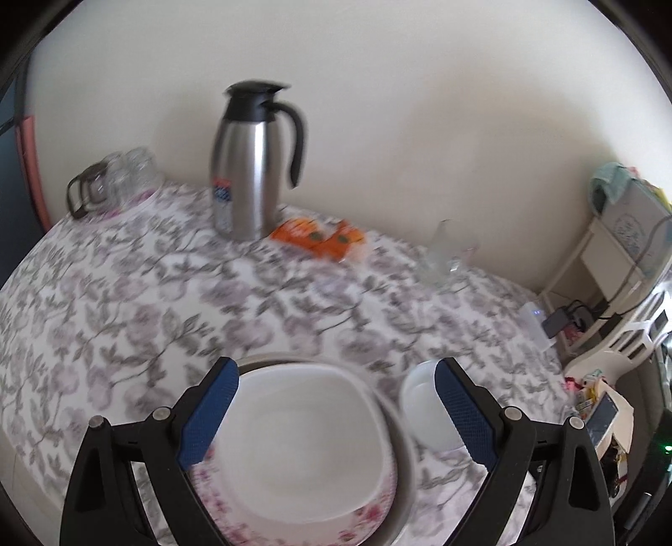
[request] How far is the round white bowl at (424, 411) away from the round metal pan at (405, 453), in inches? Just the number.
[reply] 4.0
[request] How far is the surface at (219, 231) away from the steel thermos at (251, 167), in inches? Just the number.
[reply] 5.4
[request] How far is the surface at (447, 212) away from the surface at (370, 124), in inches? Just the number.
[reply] 9.9
